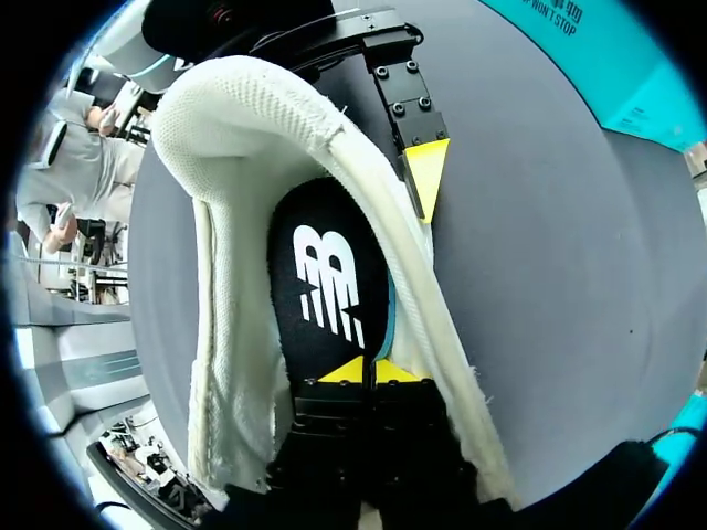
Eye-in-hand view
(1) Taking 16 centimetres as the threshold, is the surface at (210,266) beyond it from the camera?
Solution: no
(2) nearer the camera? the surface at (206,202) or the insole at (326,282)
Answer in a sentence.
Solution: The surface at (206,202) is nearer the lens.
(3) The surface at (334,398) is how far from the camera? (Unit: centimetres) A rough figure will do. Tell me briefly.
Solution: Approximately 8 centimetres.
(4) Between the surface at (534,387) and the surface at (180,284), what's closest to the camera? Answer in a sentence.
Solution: The surface at (534,387) is nearer the lens.
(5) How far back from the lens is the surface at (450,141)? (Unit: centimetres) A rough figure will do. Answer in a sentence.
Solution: Its depth is about 13 centimetres.
